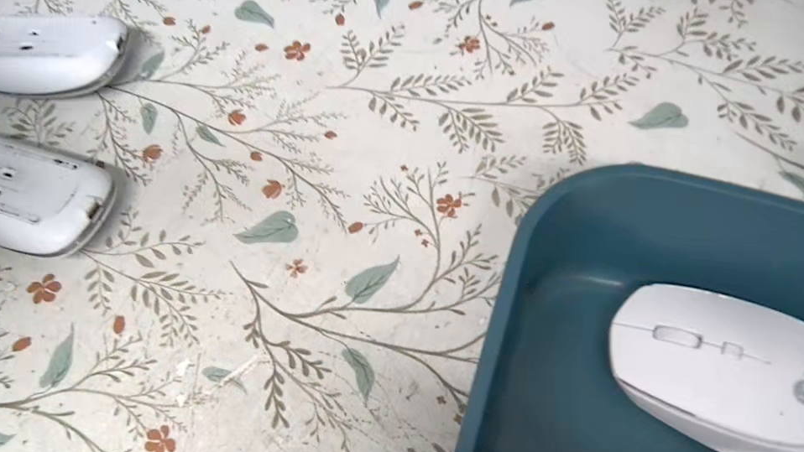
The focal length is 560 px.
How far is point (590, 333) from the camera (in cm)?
26.1
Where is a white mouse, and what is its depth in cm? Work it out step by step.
Position in the image: (723, 365)
Edge pixels: (708, 446), (772, 311)
Size in pixels = sqrt((772 - 708)^2 + (446 - 311)^2) = 149 px
Physical size: about 5.8 cm
Distance from the camera = focal length * physical size / size in pixels = 560 * 5.8 / 149 = 21.8 cm
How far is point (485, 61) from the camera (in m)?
0.346
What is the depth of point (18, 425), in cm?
26.9
